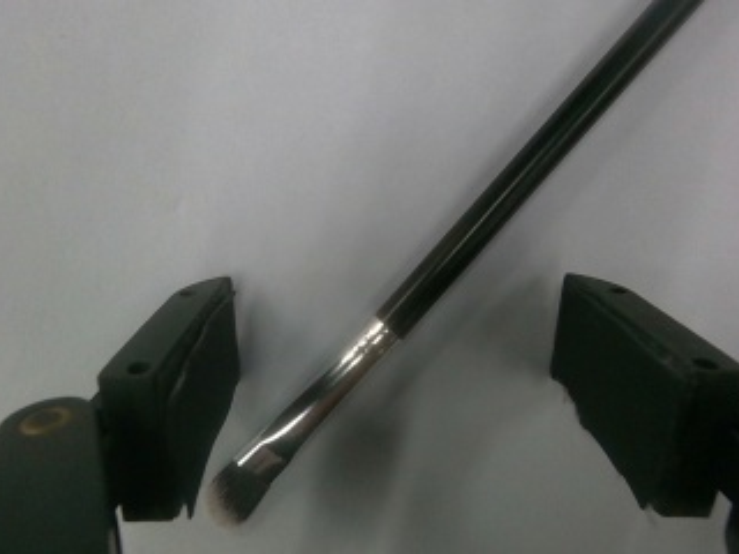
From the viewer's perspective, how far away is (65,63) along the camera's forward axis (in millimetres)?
97

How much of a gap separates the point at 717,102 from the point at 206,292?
10.8 centimetres

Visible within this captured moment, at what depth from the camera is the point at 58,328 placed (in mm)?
100

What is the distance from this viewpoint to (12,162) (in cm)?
9.7

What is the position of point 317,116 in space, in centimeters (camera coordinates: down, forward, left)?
(-3.2, 10.1, 1.1)

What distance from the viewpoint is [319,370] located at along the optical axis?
0.103 metres

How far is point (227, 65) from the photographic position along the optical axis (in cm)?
9.9

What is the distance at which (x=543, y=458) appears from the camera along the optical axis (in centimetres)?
10.7

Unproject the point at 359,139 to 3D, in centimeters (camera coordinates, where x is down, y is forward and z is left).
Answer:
(-2.8, 10.1, 0.2)

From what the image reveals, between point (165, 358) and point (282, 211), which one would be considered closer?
point (165, 358)

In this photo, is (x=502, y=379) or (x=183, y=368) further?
(x=502, y=379)

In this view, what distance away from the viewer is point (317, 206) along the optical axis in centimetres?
10.2

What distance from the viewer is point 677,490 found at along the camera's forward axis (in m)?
0.065

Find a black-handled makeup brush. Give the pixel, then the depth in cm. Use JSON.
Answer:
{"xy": [472, 243], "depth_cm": 10.1}

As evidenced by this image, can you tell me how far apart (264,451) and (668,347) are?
7.5 centimetres

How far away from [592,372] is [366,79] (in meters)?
0.069

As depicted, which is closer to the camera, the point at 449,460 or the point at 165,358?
the point at 165,358
